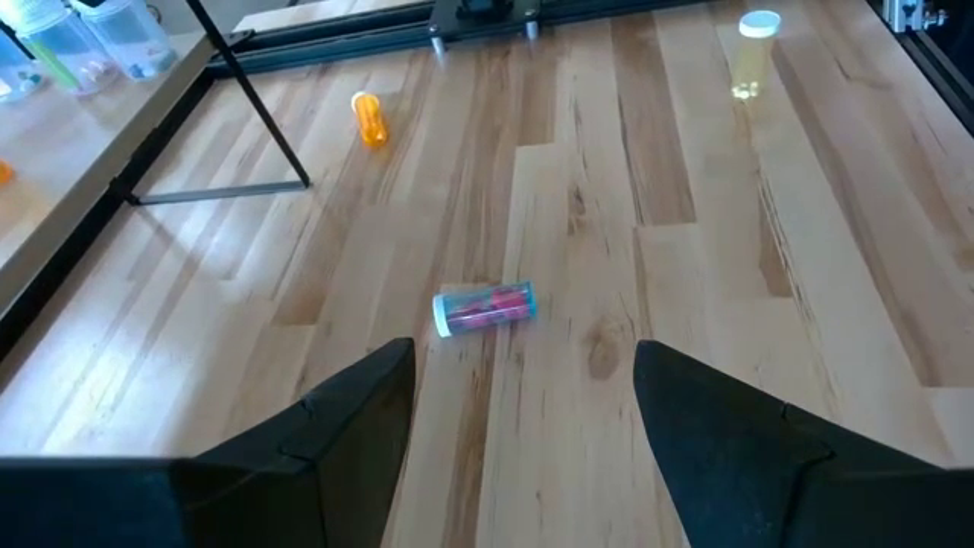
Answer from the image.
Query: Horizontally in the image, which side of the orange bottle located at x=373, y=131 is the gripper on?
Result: right
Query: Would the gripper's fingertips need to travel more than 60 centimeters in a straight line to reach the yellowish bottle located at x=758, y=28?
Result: nope
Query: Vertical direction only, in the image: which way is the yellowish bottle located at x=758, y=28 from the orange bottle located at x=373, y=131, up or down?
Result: up
